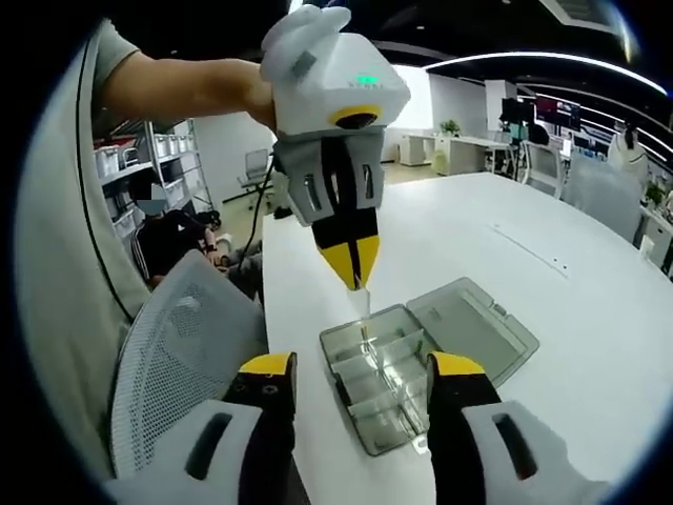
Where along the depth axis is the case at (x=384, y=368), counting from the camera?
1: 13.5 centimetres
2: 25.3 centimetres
2
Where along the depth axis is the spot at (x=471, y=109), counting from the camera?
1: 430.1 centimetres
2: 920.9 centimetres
1
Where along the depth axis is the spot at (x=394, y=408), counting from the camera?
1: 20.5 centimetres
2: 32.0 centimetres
1
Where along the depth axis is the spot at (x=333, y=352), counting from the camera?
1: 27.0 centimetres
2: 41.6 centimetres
1
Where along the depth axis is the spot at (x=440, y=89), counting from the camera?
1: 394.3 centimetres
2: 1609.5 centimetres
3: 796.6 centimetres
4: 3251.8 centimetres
1
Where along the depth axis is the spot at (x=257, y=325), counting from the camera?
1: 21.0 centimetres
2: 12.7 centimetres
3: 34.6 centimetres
3
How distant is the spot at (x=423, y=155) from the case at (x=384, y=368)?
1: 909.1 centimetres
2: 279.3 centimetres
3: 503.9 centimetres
3
